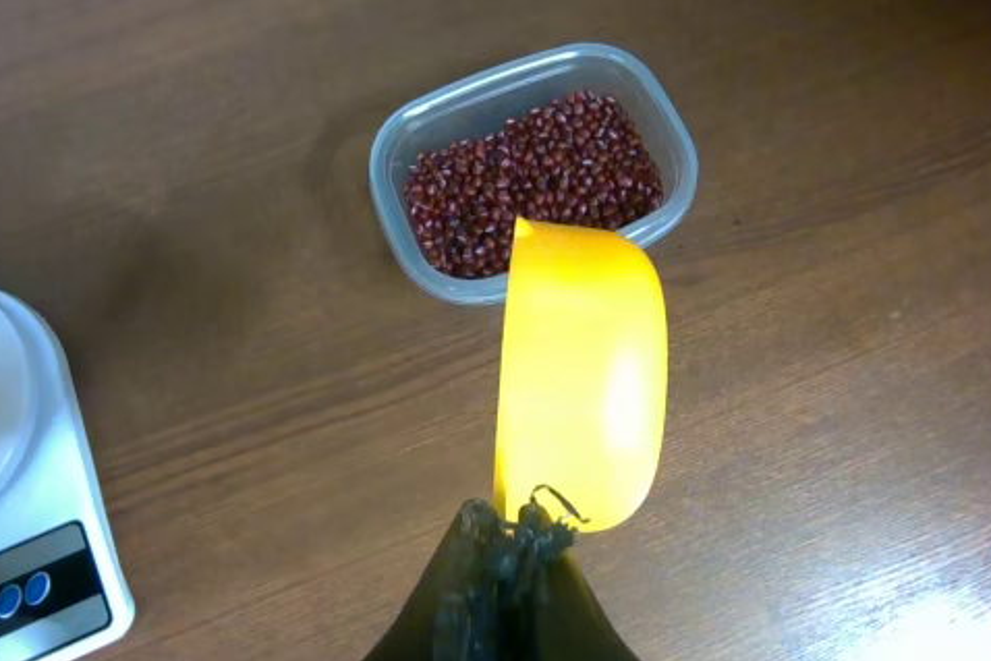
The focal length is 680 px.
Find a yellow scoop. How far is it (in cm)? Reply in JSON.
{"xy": [583, 386], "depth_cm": 10.2}
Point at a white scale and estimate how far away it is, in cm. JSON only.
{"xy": [7, 535], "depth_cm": 33.4}
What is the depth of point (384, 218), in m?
0.33
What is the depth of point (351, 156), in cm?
42.7
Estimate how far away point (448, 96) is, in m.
0.35
